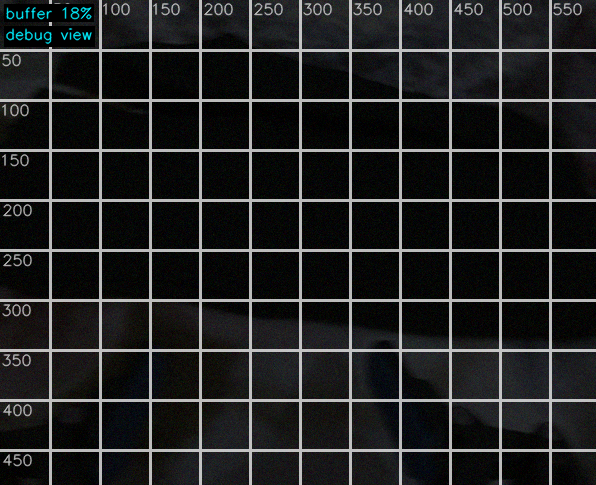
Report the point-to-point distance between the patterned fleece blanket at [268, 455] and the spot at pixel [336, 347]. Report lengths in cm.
5.1 centimeters

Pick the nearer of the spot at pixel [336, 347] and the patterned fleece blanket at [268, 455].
the patterned fleece blanket at [268, 455]

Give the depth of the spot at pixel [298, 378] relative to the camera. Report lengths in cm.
12.1 centimeters

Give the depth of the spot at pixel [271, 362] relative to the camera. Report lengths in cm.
12.2 centimeters

